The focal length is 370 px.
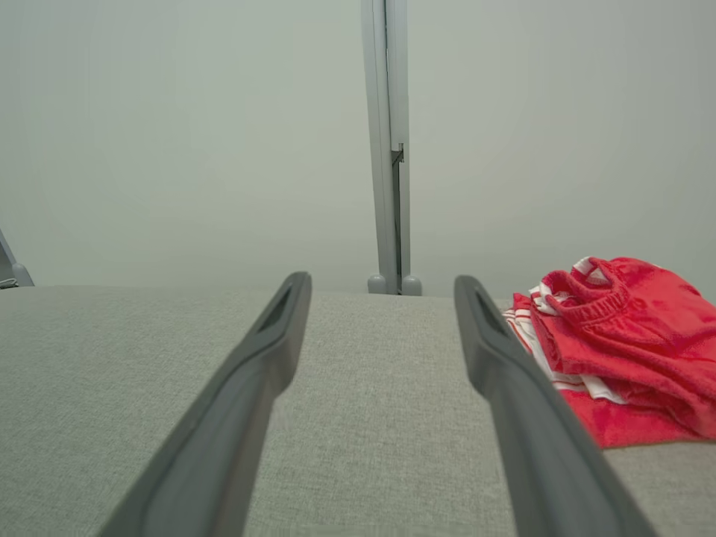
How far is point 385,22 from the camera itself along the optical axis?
0.544 m

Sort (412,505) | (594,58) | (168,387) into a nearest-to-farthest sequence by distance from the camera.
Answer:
(412,505) < (168,387) < (594,58)

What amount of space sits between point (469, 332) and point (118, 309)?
49.8 centimetres

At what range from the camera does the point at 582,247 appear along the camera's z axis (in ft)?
2.023

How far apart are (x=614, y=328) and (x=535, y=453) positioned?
0.774ft

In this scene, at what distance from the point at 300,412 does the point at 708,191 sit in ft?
2.290

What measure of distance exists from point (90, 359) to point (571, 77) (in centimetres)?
70.0

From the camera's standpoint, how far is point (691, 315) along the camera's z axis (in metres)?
0.251

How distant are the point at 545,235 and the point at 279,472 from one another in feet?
1.901

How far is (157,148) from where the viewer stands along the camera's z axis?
728 millimetres

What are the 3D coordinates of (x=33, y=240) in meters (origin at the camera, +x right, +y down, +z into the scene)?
(-0.801, -0.069, 0.929)

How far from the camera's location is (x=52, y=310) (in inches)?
18.80

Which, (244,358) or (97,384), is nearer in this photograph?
(244,358)

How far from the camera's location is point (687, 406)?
0.718 feet

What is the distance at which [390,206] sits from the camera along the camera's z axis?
26.51 inches

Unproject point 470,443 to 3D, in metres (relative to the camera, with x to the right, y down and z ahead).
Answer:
(0.075, 0.116, 0.236)

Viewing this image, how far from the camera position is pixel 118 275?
91.0cm

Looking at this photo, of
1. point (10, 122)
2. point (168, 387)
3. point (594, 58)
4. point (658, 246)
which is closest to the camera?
point (168, 387)

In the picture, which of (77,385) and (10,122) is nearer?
(77,385)

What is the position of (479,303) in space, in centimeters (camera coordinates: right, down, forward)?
(3.2, 0.9, 9.3)

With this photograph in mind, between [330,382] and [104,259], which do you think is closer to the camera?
[330,382]

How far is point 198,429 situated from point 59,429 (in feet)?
1.011

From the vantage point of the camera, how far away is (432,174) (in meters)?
0.625
